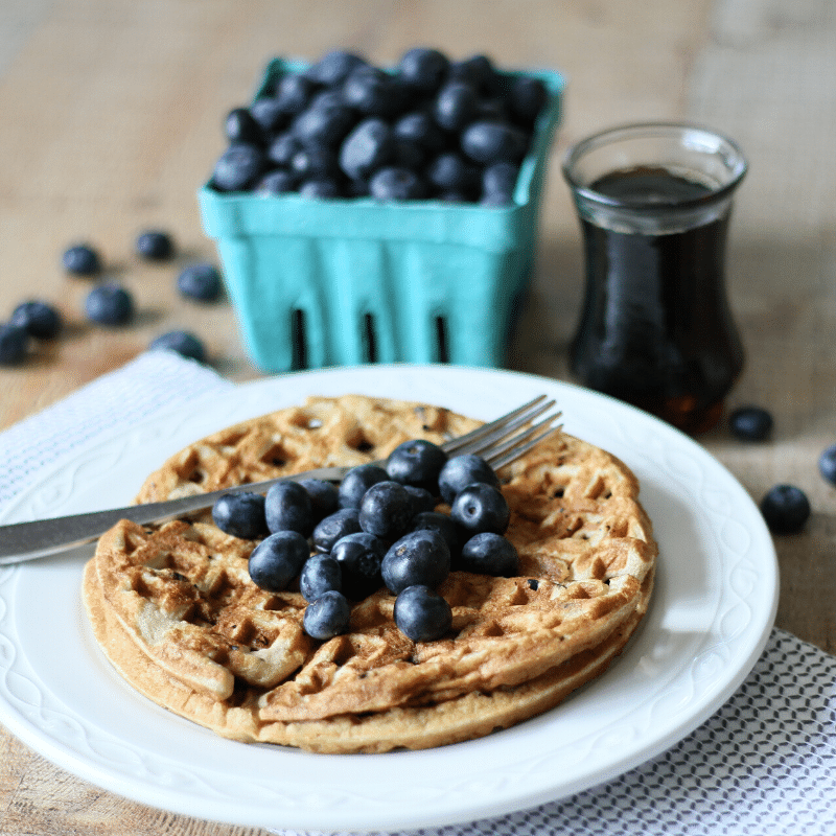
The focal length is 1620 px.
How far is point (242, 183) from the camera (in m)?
0.544
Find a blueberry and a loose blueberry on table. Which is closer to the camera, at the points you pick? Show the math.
Blueberry: at (416, 561), depth ≈ 41.4 cm
Loose blueberry on table: at (180, 345), depth ≈ 57.8 cm
Comparison: 41.4 < 57.8
Closer to the camera: blueberry
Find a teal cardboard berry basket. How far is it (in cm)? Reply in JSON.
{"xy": [377, 269], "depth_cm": 54.7}
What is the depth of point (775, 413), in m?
0.546
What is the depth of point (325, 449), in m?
0.473
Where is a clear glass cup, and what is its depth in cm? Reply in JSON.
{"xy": [657, 269], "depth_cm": 50.8}
